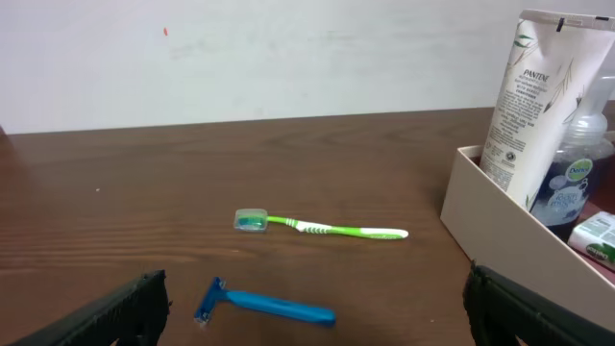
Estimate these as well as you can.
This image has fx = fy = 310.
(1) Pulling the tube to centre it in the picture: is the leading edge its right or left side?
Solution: left
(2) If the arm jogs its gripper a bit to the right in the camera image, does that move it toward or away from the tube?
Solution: toward
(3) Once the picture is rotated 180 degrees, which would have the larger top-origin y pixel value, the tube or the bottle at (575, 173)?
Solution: the tube
